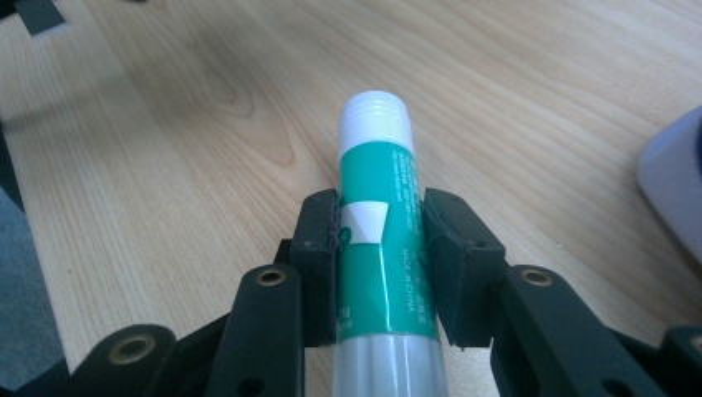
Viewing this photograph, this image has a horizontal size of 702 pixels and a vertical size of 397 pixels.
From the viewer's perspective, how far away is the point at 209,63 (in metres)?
0.190

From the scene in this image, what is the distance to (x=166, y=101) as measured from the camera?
17.6 centimetres

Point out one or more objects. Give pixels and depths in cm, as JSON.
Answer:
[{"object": "green glue stick", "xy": [379, 240], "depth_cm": 8.6}]

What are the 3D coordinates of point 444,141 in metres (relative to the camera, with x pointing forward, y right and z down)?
(0.152, 0.040, -0.024)

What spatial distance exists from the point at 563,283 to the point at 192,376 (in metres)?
0.068

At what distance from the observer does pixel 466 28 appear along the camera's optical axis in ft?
0.630

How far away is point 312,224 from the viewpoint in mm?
84

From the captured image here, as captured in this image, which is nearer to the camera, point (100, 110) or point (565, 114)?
point (565, 114)

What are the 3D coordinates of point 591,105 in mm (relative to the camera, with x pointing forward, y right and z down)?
(157, 106, -41)

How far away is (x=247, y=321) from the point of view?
58 millimetres

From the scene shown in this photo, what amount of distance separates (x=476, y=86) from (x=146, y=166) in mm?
152

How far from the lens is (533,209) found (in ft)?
0.433

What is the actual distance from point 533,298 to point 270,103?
14.3 centimetres

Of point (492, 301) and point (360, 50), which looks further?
point (360, 50)

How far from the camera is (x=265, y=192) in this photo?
14.3 centimetres

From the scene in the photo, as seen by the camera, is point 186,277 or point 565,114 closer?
point 186,277

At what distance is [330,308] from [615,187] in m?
0.122

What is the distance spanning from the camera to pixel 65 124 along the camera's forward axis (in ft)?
0.566
